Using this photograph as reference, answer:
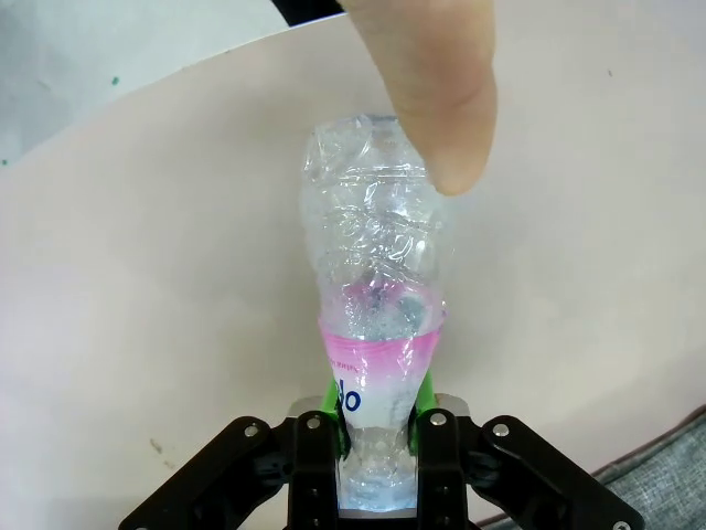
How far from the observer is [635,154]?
0.16 meters

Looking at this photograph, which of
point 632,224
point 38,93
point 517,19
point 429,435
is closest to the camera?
point 429,435

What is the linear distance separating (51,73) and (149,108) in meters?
1.30

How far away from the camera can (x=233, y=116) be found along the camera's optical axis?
148 mm

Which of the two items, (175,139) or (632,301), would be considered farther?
(632,301)

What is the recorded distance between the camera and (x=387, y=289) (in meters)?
0.12

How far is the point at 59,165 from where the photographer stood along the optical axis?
0.15 meters

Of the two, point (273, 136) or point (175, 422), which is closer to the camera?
point (273, 136)

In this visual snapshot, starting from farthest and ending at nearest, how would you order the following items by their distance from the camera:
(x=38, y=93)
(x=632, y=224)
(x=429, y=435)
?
(x=38, y=93) → (x=632, y=224) → (x=429, y=435)

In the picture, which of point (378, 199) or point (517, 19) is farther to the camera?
point (517, 19)

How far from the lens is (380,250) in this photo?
11.7 centimetres

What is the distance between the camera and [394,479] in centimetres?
12.0

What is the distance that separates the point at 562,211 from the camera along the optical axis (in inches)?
6.41

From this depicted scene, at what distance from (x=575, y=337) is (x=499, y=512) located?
0.12m

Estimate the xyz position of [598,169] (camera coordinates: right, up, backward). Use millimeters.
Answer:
(112, 47, -159)

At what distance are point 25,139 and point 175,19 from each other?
0.64 meters

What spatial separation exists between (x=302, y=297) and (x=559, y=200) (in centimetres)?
12.1

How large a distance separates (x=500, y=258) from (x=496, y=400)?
7.1 cm

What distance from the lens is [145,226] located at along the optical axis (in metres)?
0.16

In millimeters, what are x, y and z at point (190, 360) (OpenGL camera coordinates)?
(-77, -41, -171)

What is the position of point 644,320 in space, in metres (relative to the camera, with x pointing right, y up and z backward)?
(0.157, -0.027, -0.178)

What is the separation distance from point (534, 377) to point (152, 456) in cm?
20.6

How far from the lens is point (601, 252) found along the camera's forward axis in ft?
0.55
